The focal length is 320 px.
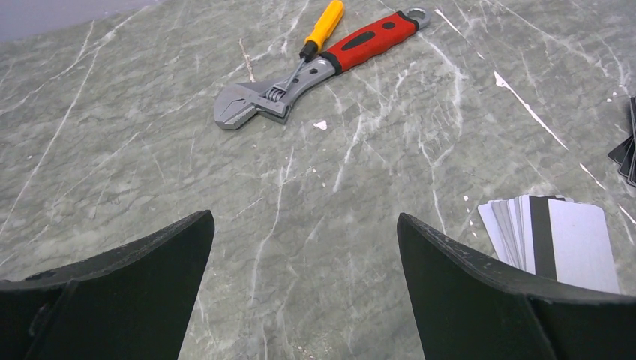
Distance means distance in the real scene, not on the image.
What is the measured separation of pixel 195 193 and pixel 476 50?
0.309m

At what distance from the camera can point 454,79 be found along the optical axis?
0.313 metres

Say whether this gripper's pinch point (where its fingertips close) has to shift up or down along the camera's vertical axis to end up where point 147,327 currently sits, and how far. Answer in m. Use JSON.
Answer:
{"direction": "down", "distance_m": 0.025}

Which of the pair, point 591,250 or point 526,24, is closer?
point 591,250

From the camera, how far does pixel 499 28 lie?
0.345 meters

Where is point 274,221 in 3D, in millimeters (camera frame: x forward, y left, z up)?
(252, 33, -31)

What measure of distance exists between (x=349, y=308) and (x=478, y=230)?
0.364ft

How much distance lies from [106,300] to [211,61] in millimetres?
322

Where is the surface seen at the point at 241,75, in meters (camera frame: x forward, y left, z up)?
(0.334, 0.078, 0.110)

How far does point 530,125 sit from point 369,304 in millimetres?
210

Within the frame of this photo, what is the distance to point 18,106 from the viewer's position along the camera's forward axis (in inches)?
13.19

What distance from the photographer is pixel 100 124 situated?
0.315m

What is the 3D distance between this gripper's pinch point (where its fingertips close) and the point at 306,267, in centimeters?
9.4

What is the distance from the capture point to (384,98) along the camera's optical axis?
0.306 metres

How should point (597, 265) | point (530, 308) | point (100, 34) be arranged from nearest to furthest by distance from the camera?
point (530, 308)
point (597, 265)
point (100, 34)

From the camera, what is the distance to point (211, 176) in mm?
276

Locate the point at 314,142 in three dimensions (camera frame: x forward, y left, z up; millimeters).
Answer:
(286, 2, 34)

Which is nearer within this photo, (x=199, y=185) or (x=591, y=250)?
(x=591, y=250)

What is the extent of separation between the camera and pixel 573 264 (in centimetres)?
21.0

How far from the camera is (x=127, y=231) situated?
0.256m

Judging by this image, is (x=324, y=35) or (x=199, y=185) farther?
(x=324, y=35)

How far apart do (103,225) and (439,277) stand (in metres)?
0.265

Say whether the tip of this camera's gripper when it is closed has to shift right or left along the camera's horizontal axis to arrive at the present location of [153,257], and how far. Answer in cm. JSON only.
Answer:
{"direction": "left", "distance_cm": 4.3}

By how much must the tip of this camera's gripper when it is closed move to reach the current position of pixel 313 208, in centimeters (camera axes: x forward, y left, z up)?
(10.6, -0.4, -0.3)

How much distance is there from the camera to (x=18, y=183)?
0.286m

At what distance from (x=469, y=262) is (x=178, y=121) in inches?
11.53

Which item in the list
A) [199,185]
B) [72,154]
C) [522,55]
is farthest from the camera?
[522,55]
